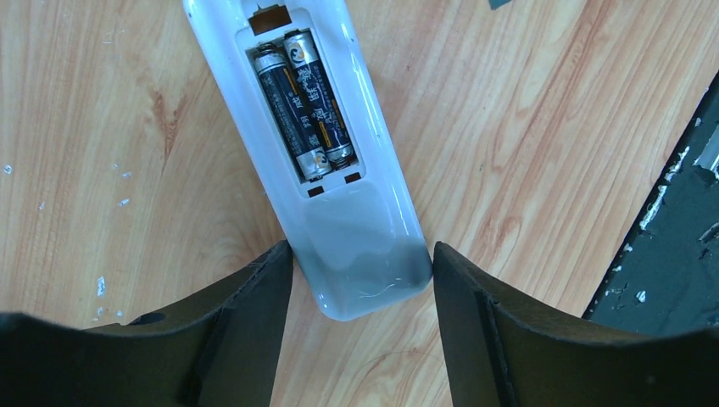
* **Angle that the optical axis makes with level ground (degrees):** 75 deg
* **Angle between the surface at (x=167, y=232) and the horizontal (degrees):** 0 deg
